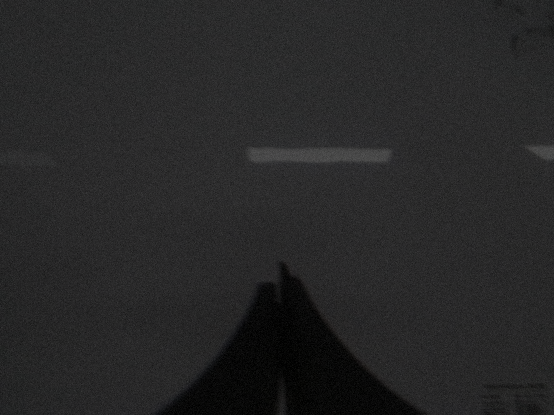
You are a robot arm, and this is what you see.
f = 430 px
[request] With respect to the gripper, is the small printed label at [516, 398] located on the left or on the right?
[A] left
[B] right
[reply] B
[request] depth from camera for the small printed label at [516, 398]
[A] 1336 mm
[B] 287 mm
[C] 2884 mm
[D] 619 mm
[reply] B
